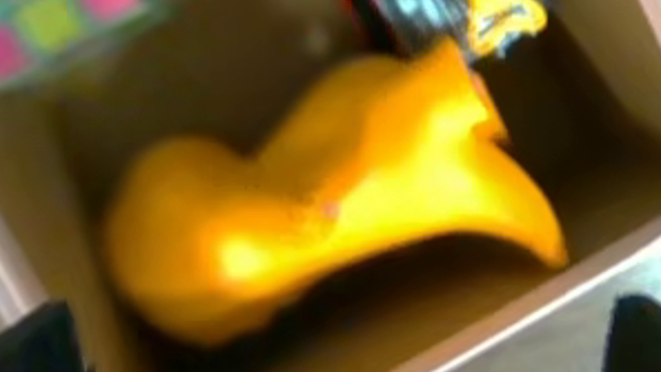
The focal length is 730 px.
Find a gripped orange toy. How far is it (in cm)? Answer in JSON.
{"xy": [383, 170], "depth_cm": 20.4}
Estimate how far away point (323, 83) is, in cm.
23.1
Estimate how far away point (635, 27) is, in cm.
20.4
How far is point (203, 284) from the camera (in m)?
0.22
